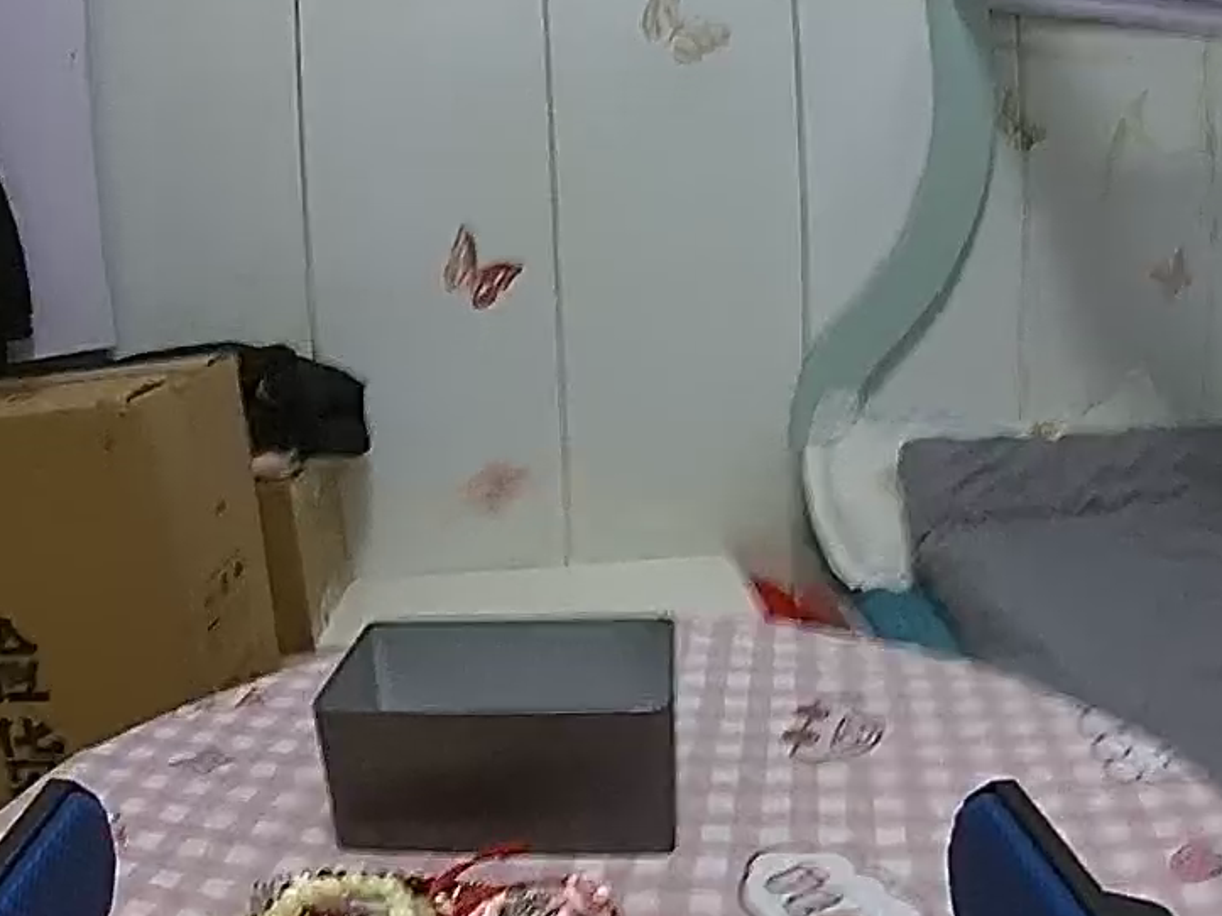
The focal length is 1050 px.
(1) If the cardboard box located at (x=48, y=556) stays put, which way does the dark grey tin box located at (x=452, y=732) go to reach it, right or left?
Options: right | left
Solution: left
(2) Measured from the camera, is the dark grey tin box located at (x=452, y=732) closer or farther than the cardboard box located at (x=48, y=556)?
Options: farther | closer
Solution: closer
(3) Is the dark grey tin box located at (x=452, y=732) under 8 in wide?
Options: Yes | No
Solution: Yes
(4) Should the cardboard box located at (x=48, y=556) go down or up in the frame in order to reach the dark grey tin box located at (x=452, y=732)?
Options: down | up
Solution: down
